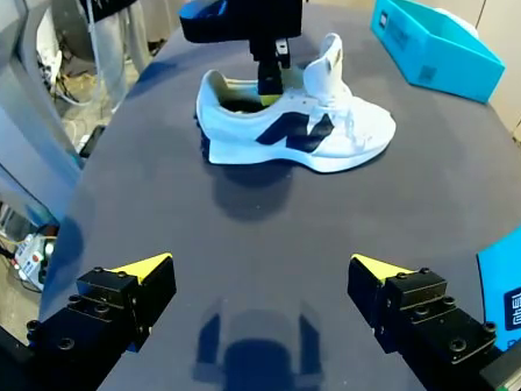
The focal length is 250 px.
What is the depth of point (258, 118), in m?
0.29
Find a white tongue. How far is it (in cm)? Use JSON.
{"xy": [322, 75], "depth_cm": 25.2}
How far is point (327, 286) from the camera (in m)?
0.25
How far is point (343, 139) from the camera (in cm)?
31.2
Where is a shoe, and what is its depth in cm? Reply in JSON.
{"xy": [318, 127], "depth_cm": 30.4}
